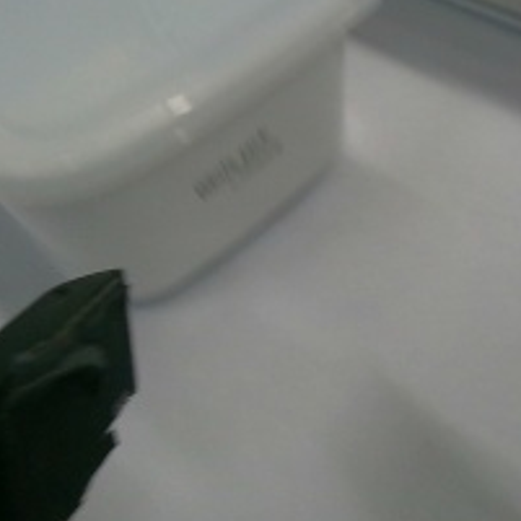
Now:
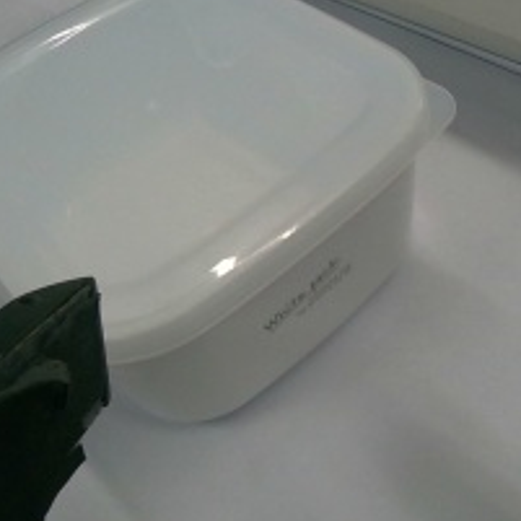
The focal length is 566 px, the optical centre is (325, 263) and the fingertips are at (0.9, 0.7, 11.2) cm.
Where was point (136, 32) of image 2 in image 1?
out of view
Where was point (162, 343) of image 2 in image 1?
[84, 184]
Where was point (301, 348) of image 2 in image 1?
[234, 230]
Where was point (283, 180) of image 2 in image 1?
[211, 47]
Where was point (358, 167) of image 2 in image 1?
[283, 33]
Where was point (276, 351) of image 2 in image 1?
[210, 222]
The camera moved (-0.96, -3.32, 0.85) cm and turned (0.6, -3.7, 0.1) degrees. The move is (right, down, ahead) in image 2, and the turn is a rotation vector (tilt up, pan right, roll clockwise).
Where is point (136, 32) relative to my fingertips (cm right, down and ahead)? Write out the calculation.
Same point in image 1: out of view, so can't triangulate
Estimated depth ~ 16.9 cm
Right of the camera = (x - centre x) * depth / focal length = (136 - 325) * 16.9 / 566 = -5.6 cm
Down from the camera = (y - centre y) * depth / focal length = (32 - 263) * 16.9 / 566 = -6.9 cm
From the fingertips = (right, down, depth) - fingertips = (-5.6, -6.9, 16.9) - (0.9, 0.7, 11.2) = (-6.5, -7.6, 5.7) cm
Between the fingers? no
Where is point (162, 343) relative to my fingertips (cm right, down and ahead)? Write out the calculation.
Same point in image 1: (84, 184)
Lens distortion: small
Corrected for the turn = (84, 184) rotated by (-0.6, 3.7, -0.1) degrees = (126, 192)
Shift in y = 192 - 343 = -151 px
Pixels from centre = 192 - 263 = -71 px
Depth = (focal length * move down - pixels from centre * move ahead) / shift = (566 * (-3.32) - (-71) * 0.85) / (-151) = (-1879.12 - (-60.35)) / (-151) = -1818.77 / (-151) = 12.0 cm
Right of the camera = (x - centre x) * depth / focal length = (162 - 325) * 12.0 / 566 = -3.5 cm
Down from the camera = (y - centre y) * depth / focal length = (343 - 263) * 12.0 / 566 = 1.7 cm
From the fingertips = (right, down, depth) - fingertips = (-3.5, 1.7, 12.0) - (0.9, 0.7, 11.2) = (-4.4, 1.0, 0.8) cm
Between the fingers? maybe
